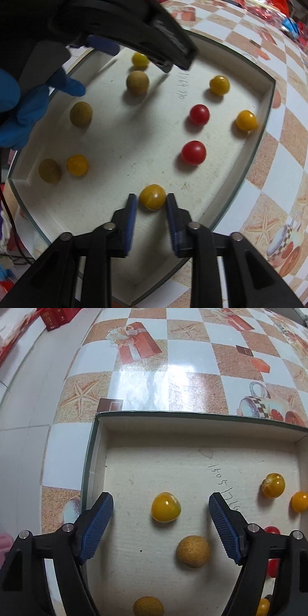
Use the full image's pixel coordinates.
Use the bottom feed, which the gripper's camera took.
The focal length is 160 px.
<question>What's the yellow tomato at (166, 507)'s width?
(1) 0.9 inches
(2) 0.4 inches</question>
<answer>1</answer>
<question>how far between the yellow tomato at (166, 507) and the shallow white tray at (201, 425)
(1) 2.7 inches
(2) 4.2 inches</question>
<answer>1</answer>
